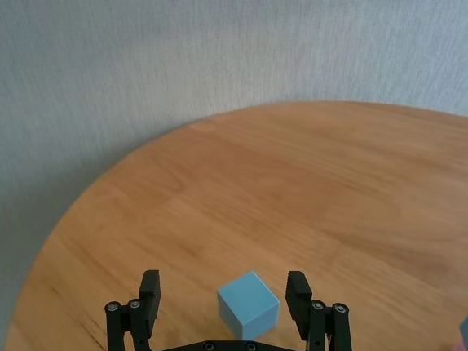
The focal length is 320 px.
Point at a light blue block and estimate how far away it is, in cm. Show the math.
Location: (248, 305)
Endpoints: (232, 282), (264, 332)
Apparent size = √((264 − 232)² + (332 − 282)²) = 59 px
Actual size ≈ 4.0 cm
Depth = focal length × actual size ÷ apparent size = 320 × 4.0 ÷ 59 = 21.7 cm
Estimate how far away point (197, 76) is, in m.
0.445
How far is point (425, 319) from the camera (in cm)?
21.9
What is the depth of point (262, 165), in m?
0.377
